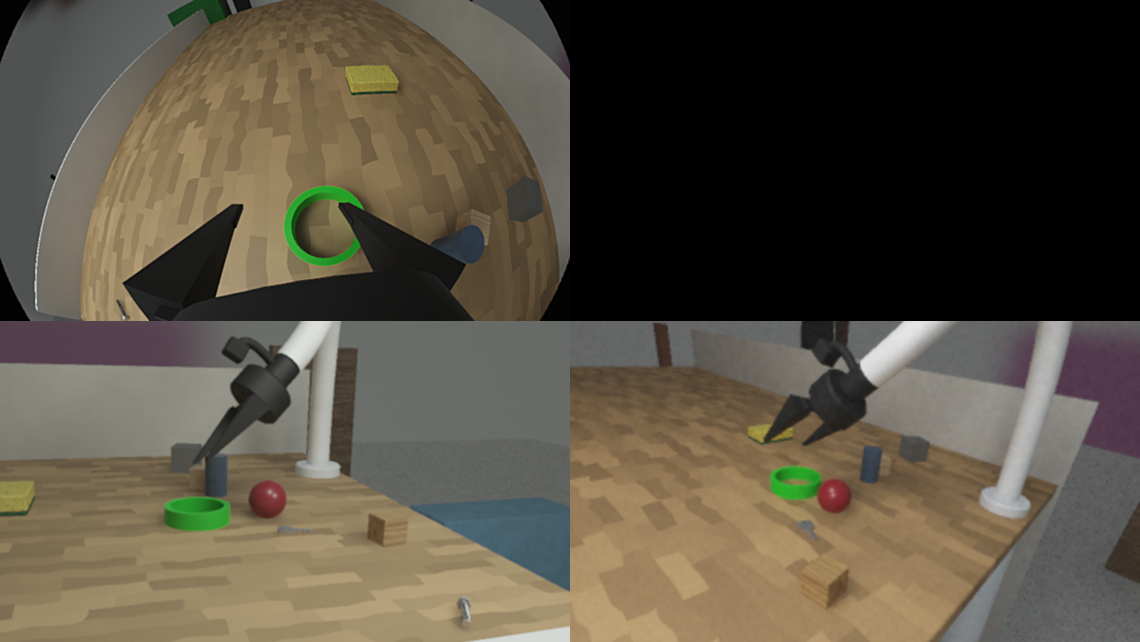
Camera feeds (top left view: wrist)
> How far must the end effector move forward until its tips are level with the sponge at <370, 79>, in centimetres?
18.1 centimetres
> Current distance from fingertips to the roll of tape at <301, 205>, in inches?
3.2 inches
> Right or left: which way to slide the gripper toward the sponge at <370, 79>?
right
